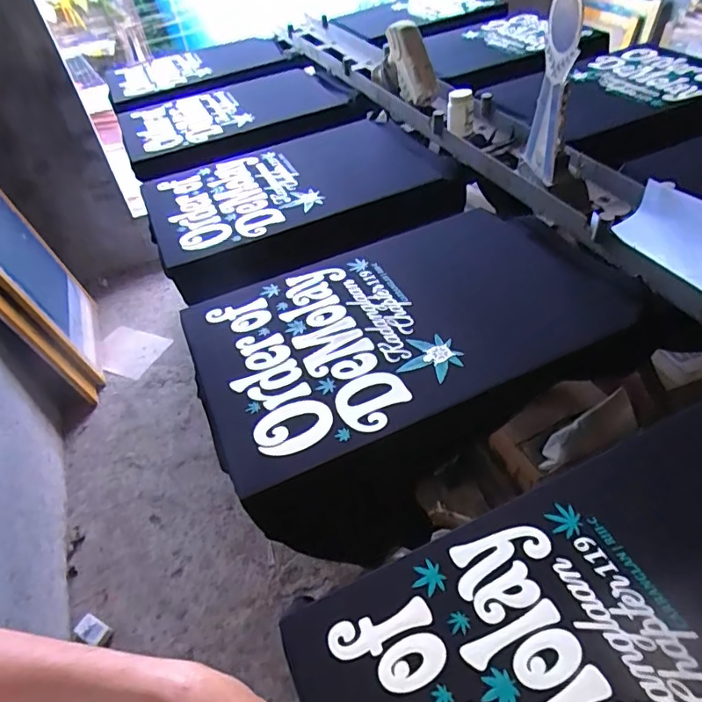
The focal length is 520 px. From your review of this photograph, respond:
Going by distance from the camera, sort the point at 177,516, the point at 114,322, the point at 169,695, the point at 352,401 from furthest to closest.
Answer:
1. the point at 114,322
2. the point at 177,516
3. the point at 352,401
4. the point at 169,695

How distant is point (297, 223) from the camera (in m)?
1.14

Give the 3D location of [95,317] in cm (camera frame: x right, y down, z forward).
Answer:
(-112.4, -14.7, 232.0)

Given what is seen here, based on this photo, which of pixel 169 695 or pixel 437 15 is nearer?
pixel 169 695

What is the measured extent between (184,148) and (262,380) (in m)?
0.96

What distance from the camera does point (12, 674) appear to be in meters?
0.30

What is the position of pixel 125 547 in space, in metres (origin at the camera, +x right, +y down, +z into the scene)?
(-0.664, 0.579, 1.548)

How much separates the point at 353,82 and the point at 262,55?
457 millimetres

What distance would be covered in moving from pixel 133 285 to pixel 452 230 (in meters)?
1.90

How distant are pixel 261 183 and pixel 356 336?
635mm

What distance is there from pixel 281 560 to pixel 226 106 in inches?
54.48

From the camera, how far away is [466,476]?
1617mm

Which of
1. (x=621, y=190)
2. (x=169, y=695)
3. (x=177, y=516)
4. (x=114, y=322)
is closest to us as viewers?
(x=169, y=695)

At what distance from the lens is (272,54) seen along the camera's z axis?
2005 millimetres

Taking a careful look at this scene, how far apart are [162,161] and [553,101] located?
0.98 m

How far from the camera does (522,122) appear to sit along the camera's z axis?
1.29 m

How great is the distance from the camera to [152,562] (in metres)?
1.52

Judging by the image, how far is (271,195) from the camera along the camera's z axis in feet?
3.86

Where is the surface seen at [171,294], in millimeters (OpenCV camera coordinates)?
(-830, -261, 2436)

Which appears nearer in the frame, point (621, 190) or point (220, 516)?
point (621, 190)

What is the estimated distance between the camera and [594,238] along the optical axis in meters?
0.92

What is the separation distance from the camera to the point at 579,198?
1.02 meters

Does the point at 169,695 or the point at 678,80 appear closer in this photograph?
the point at 169,695
